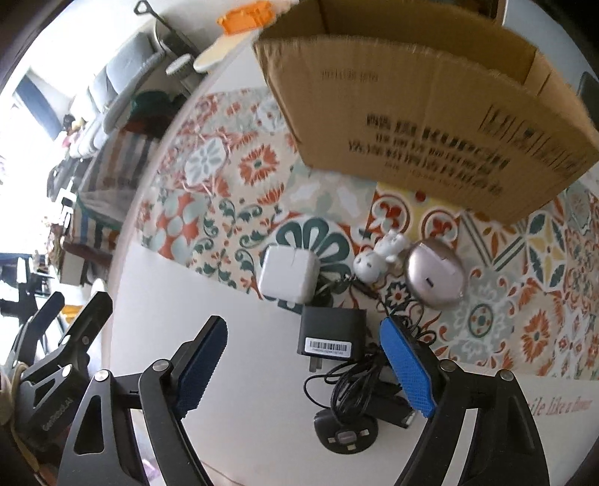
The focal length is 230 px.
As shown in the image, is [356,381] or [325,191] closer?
[356,381]

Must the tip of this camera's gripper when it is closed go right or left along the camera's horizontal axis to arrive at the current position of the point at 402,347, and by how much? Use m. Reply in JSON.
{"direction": "right", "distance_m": 0.040}

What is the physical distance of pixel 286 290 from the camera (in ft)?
0.60

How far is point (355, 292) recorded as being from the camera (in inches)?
7.95

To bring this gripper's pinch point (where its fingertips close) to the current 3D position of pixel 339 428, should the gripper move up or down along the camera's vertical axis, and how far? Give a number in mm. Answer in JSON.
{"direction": "down", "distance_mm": 109}

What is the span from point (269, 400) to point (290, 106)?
26.2 cm

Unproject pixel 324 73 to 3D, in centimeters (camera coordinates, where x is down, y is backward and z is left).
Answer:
(-10.3, -9.9, -1.2)

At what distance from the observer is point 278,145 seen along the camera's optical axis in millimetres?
253

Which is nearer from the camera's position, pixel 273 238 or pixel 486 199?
pixel 486 199

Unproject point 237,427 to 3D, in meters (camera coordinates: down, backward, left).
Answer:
(0.194, -0.203, 0.075)

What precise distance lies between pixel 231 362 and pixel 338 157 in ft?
0.75

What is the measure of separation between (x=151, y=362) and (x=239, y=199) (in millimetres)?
255

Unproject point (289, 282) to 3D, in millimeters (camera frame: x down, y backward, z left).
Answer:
(20, -184, 11)

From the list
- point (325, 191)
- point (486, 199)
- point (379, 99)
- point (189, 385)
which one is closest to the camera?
point (189, 385)

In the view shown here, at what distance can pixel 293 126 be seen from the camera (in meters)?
0.16

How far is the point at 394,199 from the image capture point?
20.7 cm

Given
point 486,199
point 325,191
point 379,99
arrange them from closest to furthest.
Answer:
1. point 379,99
2. point 486,199
3. point 325,191

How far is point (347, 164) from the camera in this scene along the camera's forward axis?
0.20 m

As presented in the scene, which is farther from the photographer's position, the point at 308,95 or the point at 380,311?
the point at 380,311

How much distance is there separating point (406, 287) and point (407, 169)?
0.10 metres

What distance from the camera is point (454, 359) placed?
16.6 cm

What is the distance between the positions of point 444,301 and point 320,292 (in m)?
0.11

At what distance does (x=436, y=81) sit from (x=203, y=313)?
28.4cm

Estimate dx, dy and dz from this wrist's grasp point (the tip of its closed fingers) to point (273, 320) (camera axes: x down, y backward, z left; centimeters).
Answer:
(2.5, -8.6, 2.9)

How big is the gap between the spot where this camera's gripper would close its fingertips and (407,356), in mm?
64

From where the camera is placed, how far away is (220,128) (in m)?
0.29

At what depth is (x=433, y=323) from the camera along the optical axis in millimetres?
178
